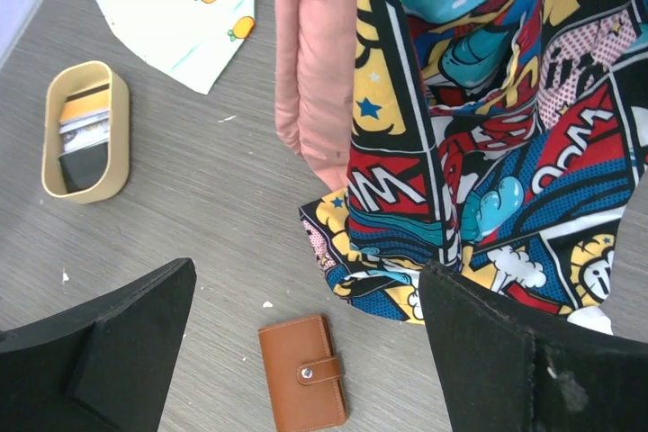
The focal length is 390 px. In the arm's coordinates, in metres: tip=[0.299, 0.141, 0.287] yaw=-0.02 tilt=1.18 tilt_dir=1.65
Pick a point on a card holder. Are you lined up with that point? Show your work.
Card holder: at (303, 369)
Where the gripper would land if lowered vertically: (366, 313)
Gap right in the picture ≈ -0.059 m
Gap up in the picture ≈ -0.054 m
Picture right, in the arm's axes = (cos(yaw), sin(yaw)) = (cos(-0.02), sin(-0.02)) = (1.000, -0.020)
Picture up, in the arm's axes = (-sin(yaw), cos(yaw)) = (0.020, 1.000)
Move = gap right · picture right + gap up · picture up = -0.059 · (1.000, -0.020) + (-0.054) · (0.020, 1.000) = (-0.060, -0.053) m
Goal = tip + move = (0.299, 0.141) + (-0.060, -0.053) = (0.239, 0.088) m
Length of the move = √((-0.060)² + (-0.053)²) = 0.080 m
Lined up (within 0.02 m)? 0.080 ≥ 0.02, so no
